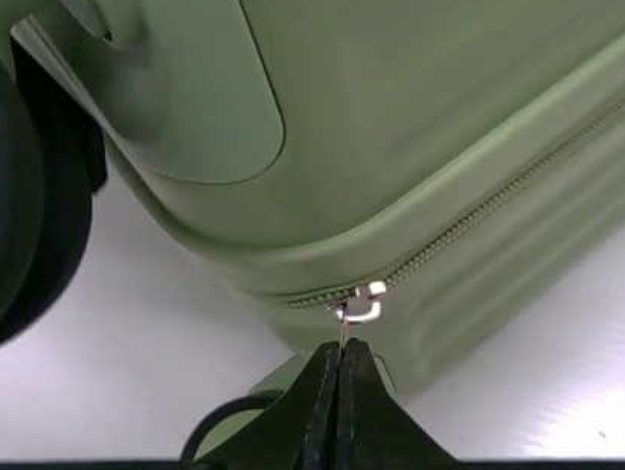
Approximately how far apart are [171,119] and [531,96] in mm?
93

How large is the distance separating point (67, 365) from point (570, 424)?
237mm

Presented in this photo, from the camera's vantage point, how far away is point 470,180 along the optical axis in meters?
0.160

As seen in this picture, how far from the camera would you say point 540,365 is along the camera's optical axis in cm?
24.3

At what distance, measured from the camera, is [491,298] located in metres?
0.229

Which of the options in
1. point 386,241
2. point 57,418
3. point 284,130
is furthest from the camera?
point 57,418

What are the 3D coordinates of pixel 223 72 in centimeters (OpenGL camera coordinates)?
(-1.6, 2.9, -11.4)

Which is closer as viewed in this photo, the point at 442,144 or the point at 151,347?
the point at 442,144

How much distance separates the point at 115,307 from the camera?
0.319m

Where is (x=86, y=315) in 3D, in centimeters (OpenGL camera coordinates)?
(-11.7, -4.2, -32.1)

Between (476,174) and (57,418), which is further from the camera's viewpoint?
(57,418)

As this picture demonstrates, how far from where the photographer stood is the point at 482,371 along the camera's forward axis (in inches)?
9.77

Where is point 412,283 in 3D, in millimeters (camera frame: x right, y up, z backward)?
(30, -14, -177)

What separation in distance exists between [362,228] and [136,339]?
0.627 feet

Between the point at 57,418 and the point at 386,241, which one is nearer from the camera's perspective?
the point at 386,241

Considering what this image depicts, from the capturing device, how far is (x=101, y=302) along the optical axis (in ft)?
1.060

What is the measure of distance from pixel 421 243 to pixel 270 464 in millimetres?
101

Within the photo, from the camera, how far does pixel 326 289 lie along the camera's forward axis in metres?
0.158

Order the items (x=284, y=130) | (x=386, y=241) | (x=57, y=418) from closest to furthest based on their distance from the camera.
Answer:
(x=284, y=130), (x=386, y=241), (x=57, y=418)

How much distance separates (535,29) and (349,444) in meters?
0.109

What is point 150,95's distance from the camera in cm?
12.4

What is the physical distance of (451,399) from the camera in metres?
0.245

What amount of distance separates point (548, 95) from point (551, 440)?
0.139 m
